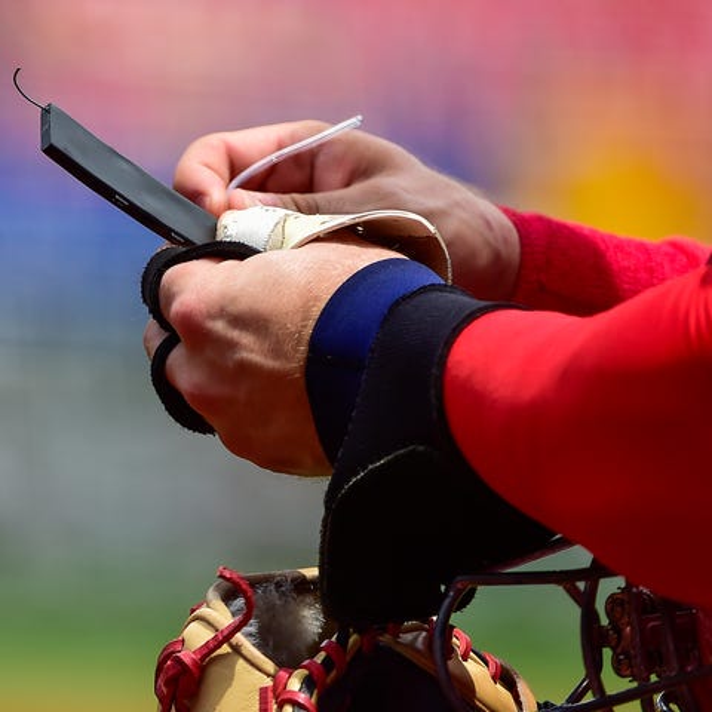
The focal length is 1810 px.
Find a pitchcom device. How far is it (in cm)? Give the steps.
Position in the image: (120, 178)
Endpoints: (14, 80), (211, 241)
Size in pixels = sqrt((211 - 14)^2 + (241 - 80)^2) = 254 px
Physical size: about 10.6 cm
Distance from the camera = focal length * physical size / size in pixels = 1810 * 10.6 / 254 = 75.5 cm
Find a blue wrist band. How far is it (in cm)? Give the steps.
Position in the image: (353, 340)
Endpoints: (324, 450), (393, 258)
Size in pixels = sqrt((393 - 324)^2 + (450 - 258)^2) = 204 px
Physical size: about 7.2 cm
Distance from the camera = focal length * physical size / size in pixels = 1810 * 7.2 / 204 = 63.9 cm
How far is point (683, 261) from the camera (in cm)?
105.5
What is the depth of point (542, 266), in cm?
101.5
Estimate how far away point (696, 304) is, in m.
0.540
